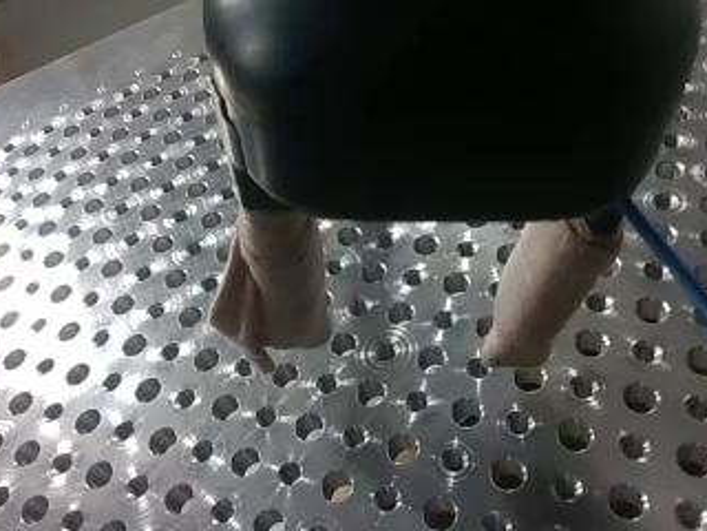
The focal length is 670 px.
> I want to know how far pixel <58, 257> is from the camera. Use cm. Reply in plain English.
26.2 centimeters.
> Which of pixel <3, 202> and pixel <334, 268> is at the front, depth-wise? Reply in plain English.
Pixel <334, 268> is closer.
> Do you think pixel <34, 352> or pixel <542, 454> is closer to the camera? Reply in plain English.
Pixel <542, 454> is nearer.
